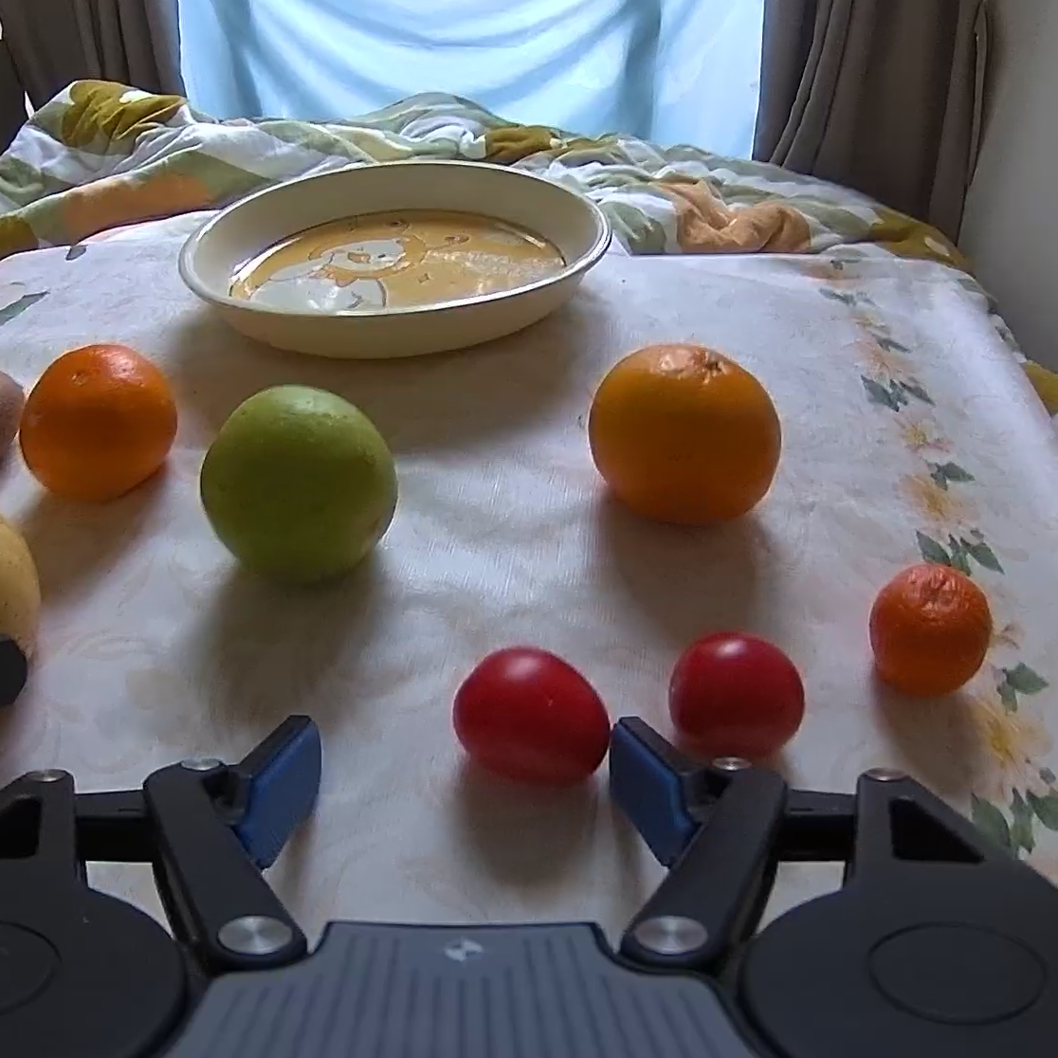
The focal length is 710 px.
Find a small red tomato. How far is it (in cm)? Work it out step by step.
Position in the image: (532, 718)
Endpoints: (504, 776), (562, 660)
Span in the image = √((562 - 504)² + (776 - 660)²) = 130 px
Real span ≈ 2.8 cm
Distance from the camera = focal length · real span / span in the image = 710 · 2.8 / 130 = 15.3 cm
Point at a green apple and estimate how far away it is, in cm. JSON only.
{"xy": [300, 483], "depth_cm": 16.9}
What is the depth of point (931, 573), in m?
0.16
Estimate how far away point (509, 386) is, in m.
0.26
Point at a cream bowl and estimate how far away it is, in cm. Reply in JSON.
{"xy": [510, 195], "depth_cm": 34.8}
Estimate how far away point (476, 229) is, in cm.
34.9
